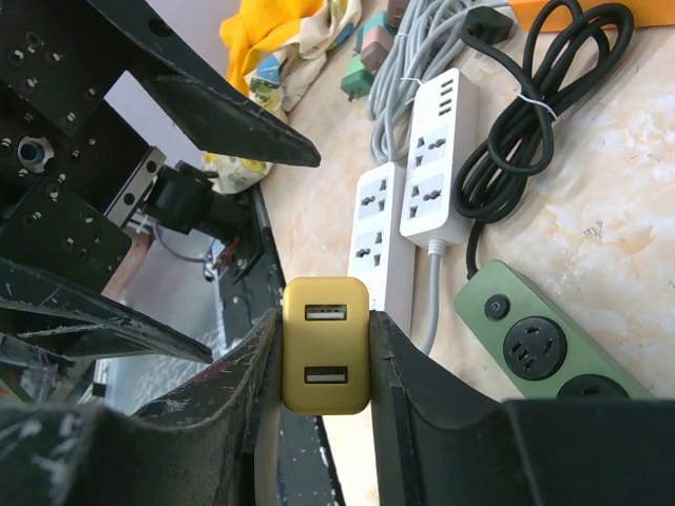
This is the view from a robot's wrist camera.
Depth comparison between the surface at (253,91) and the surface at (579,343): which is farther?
the surface at (253,91)

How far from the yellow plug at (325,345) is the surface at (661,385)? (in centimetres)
approximately 19.8 cm

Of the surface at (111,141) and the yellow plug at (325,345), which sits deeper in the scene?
the surface at (111,141)

